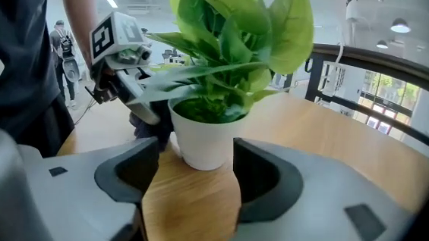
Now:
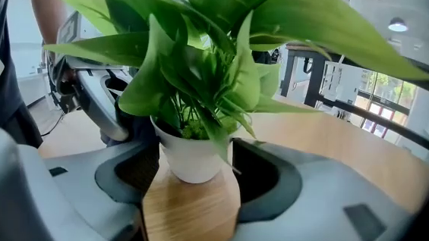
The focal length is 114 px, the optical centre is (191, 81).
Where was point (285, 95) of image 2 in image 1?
[287, 91]
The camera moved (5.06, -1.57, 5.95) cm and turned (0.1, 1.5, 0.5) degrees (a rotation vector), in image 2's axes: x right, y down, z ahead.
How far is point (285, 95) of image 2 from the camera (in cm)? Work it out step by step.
Same point in image 1: (287, 91)
Lens distortion: too large to triangulate
Depth ≈ 53.4 cm
